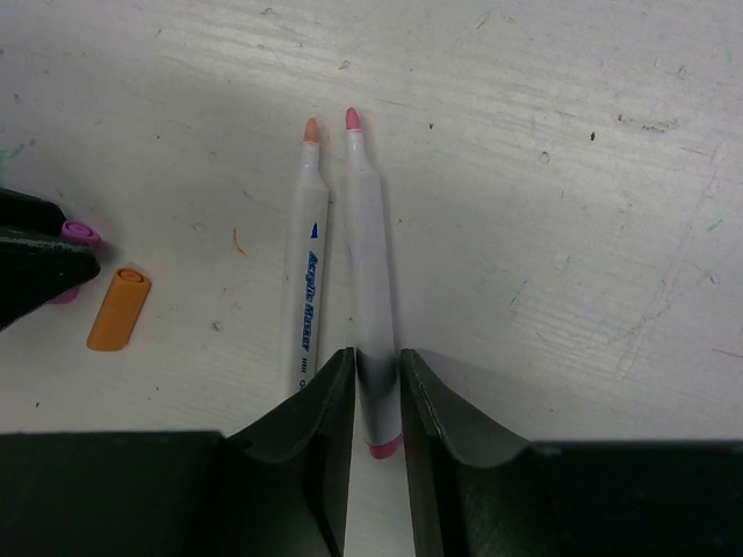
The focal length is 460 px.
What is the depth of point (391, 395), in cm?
15.2
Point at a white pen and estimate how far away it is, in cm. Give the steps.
Location: (365, 221)
Edges: (357, 112), (384, 457)
Size in pixels = √((384 - 357)² + (457 - 112)²) = 346 px
Real size ≈ 11.3 cm
Distance from the camera = focal length × real size / size in pixels = 460 × 11.3 / 346 = 15.0 cm
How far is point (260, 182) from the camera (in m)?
0.150
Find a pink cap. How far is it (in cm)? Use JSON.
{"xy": [380, 451], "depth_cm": 15.6}
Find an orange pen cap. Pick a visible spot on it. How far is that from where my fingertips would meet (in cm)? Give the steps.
Where the fingertips would meet: at (376, 340), depth ≈ 14.9 cm
Orange pen cap: at (124, 298), depth ≈ 16.1 cm
Ahead = object depth - fingertip depth = 16.1 - 14.9 = 1.2 cm
Right of the fingertips ≈ -9.0 cm
Down from the fingertips ≈ -1.3 cm
Straight-line distance = √(ahead² + right² + down²) = √(1.2² + (-9.0)² + (-1.3)²) = 9.2 cm
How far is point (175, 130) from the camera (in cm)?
15.2
